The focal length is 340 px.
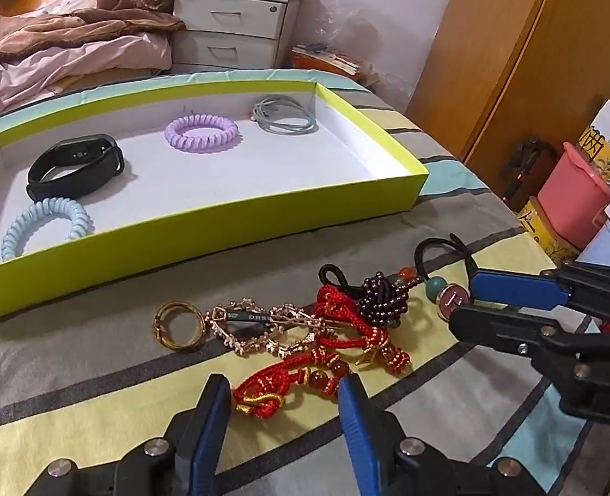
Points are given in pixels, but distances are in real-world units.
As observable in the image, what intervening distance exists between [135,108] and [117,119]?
0.053ft

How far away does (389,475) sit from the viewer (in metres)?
0.064

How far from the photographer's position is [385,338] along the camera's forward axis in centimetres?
13.0

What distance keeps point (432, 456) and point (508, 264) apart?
201 mm

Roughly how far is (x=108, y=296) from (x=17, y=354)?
5.2cm

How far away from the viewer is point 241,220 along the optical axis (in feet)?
0.501

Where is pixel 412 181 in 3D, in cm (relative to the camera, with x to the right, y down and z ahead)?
(6.8, -4.3, 20.2)

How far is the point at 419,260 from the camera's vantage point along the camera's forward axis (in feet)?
0.637

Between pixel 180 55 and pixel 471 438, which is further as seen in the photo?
pixel 180 55

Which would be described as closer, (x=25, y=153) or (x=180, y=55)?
(x=25, y=153)

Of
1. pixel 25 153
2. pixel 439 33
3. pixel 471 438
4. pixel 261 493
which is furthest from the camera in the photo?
pixel 439 33

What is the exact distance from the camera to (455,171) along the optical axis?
0.296 meters

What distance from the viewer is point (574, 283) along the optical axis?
0.142m

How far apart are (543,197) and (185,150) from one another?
967mm

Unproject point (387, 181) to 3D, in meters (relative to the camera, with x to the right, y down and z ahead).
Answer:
(0.048, -0.040, 0.189)

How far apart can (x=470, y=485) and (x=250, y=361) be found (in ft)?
0.314

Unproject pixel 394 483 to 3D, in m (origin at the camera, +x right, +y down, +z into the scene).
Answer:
(0.022, 0.054, 0.062)

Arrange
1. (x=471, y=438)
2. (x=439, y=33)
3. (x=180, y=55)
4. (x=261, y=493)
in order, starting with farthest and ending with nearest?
(x=439, y=33)
(x=180, y=55)
(x=471, y=438)
(x=261, y=493)

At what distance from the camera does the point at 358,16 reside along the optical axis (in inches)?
48.89

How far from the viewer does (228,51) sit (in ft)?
3.373

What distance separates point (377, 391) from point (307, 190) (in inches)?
3.83

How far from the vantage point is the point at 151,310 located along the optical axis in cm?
13.2

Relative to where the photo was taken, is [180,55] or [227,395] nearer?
[227,395]
